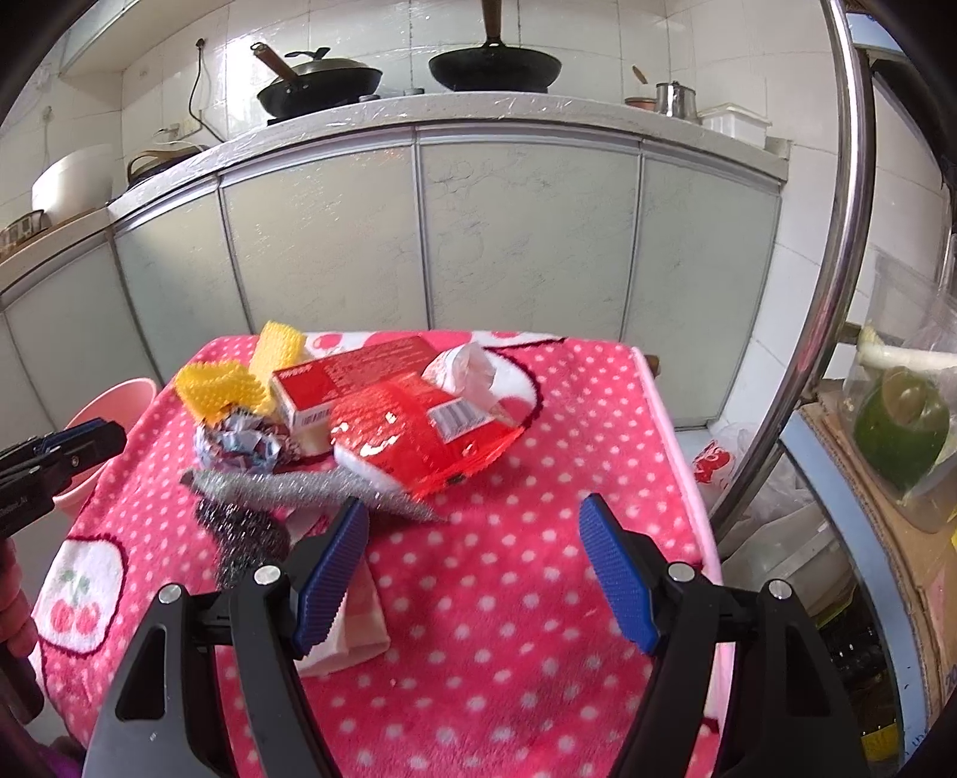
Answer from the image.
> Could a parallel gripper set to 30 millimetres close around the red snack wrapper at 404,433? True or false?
False.
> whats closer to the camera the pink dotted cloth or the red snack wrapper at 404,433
The pink dotted cloth.
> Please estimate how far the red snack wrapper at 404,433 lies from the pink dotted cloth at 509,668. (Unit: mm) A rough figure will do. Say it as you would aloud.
One hundred twenty millimetres.
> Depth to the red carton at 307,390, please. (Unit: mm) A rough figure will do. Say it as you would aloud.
Two hundred fourteen millimetres.
